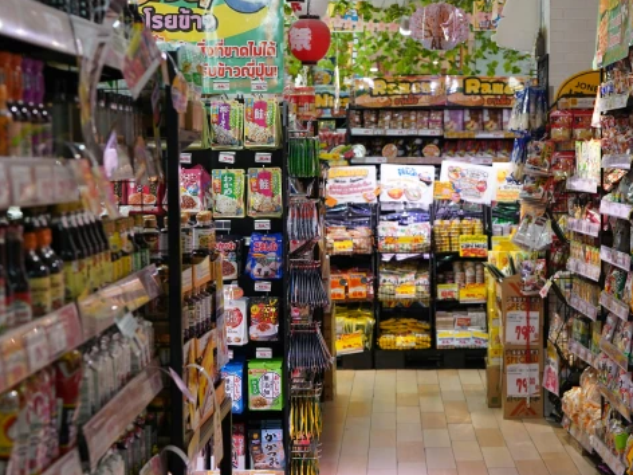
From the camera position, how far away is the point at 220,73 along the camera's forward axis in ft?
17.1

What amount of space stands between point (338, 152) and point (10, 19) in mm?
8998

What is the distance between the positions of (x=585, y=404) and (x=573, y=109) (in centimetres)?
226

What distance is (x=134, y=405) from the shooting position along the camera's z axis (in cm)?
251

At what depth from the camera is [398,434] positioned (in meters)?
7.43

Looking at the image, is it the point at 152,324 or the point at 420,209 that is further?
the point at 420,209

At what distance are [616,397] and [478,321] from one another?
4.26 m

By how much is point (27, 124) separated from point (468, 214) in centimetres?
831

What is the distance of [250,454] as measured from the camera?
5.23m

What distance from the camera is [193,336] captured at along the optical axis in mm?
3286

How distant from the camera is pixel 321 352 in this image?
569cm

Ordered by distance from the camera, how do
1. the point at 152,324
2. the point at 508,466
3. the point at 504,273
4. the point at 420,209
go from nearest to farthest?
1. the point at 152,324
2. the point at 508,466
3. the point at 504,273
4. the point at 420,209

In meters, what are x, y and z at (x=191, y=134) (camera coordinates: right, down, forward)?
(-0.41, -0.34, 3.38)

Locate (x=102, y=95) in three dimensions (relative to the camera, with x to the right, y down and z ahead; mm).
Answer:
(-523, -348, 2521)

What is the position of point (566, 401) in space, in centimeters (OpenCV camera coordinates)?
(180, 119, 708)

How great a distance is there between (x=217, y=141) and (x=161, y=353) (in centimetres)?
232

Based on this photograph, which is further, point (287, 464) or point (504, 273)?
point (504, 273)

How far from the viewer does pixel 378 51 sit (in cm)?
1581

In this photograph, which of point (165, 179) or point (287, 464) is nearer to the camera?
point (165, 179)

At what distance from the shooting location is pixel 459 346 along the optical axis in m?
9.92

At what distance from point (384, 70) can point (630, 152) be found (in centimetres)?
1010

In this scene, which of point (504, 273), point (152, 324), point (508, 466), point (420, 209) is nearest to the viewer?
point (152, 324)

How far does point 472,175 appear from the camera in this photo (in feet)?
32.7
